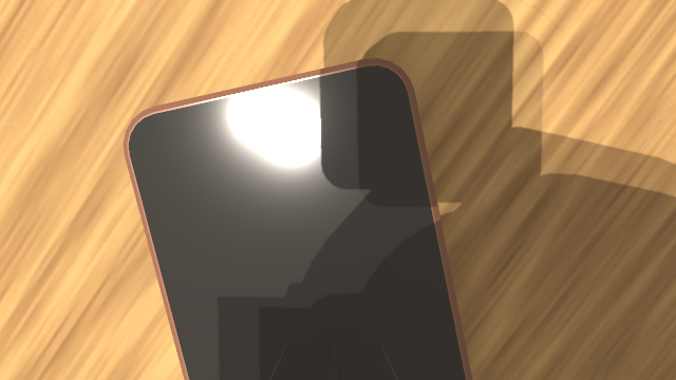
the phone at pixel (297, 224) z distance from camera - 143 mm
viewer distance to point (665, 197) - 150 mm
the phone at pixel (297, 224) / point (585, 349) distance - 87 mm
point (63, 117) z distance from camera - 148 mm
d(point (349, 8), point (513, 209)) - 69 mm
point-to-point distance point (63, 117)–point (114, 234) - 34 mm
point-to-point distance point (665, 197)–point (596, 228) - 20 mm
